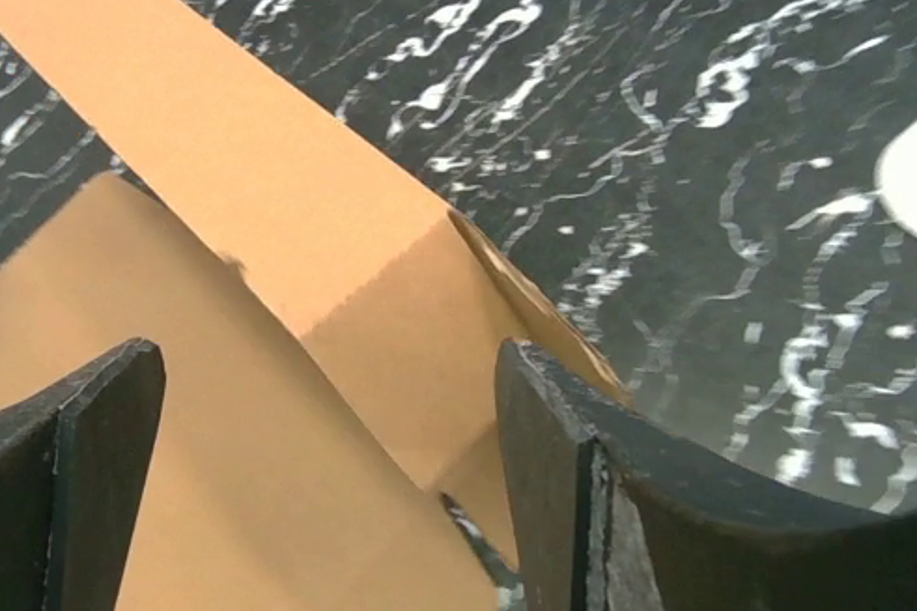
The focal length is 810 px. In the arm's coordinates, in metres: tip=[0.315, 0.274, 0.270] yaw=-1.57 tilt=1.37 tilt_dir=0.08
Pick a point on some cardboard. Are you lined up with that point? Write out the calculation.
Cardboard: at (307, 587)
Where the gripper would land if lowered straight down: (457, 475)
Error right in the image ≈ -0.112 m
Error up in the image ≈ -0.011 m
Image right, in the arm's axes = (cos(yaw), sin(yaw)) = (cos(-1.57), sin(-1.57)) = (0.001, -1.000)
Image up, in the arm's axes = (-sin(yaw), cos(yaw)) = (1.000, 0.001)
Move = error right × image right + error up × image up = -0.112 × (0.001, -1.000) + (-0.011) × (1.000, 0.001) = (-0.011, 0.112) m
Goal = tip + move = (0.315, 0.274) + (-0.011, 0.112) = (0.304, 0.386) m
Length of the move = √((-0.011)² + 0.112²) = 0.113 m
Lined up (within 0.02 m)? 0.113 ≥ 0.02, so no
